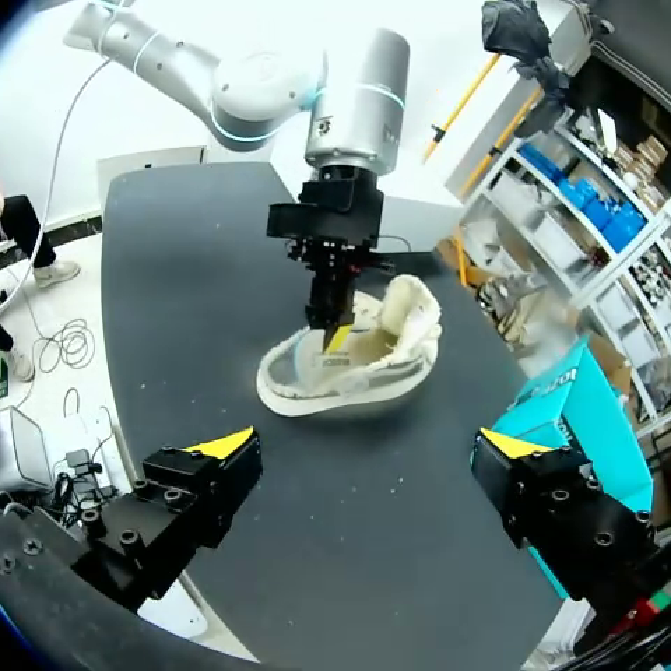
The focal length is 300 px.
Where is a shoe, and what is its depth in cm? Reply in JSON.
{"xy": [404, 341], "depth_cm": 34.1}
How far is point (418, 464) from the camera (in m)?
0.36
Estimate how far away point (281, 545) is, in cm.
23.2
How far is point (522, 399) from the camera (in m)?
0.48
